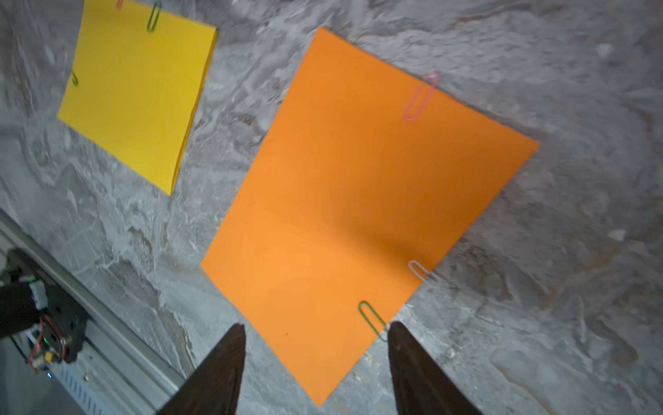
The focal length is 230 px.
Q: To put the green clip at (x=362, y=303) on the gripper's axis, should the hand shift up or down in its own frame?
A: To aim directly at the green clip at (x=362, y=303), the end effector must shift, in its own frame, down.
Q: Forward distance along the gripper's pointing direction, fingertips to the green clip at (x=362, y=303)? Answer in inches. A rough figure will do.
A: Approx. 2 in.
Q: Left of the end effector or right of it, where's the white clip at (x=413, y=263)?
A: Going by the photo, right.
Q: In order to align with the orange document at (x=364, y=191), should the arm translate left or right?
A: right
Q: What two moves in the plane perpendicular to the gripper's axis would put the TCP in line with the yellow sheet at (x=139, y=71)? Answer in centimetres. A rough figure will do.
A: To center the yellow sheet at (x=139, y=71) on the tool axis, the gripper moves 19 cm to the left and 10 cm up.
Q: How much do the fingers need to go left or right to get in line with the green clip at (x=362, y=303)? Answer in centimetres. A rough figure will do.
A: It's 3 cm to the right.
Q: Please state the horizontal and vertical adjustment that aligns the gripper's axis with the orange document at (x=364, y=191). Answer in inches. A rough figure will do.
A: Move 1 in to the right and 1 in up.
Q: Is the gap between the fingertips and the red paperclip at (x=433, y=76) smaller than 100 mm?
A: No.
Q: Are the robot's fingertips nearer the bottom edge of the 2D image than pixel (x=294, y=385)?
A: No.
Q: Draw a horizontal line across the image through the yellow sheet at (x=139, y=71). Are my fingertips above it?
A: No.
